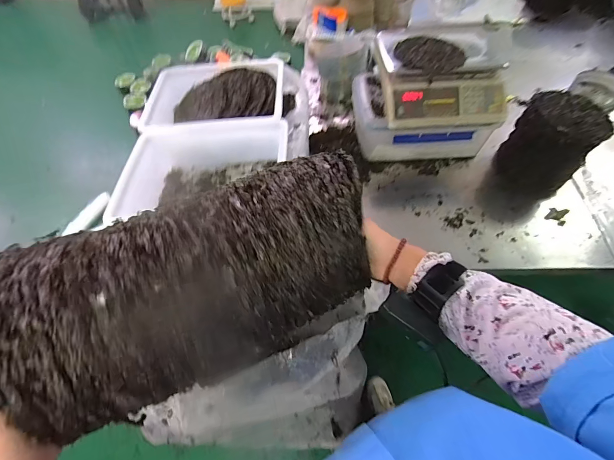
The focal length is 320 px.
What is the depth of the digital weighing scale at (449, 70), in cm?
97.0
